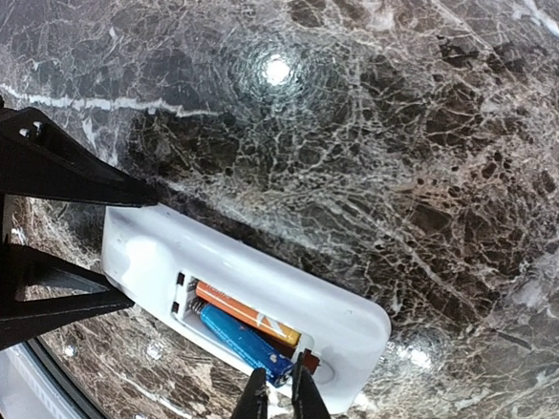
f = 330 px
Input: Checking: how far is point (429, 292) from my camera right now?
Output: 10.4cm
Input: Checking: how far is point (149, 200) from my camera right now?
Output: 12.9cm
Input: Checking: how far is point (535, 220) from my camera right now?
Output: 8.7cm
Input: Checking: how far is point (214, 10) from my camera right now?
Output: 11.9cm
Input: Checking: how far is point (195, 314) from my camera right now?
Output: 12.2cm
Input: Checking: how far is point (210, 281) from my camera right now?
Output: 11.4cm
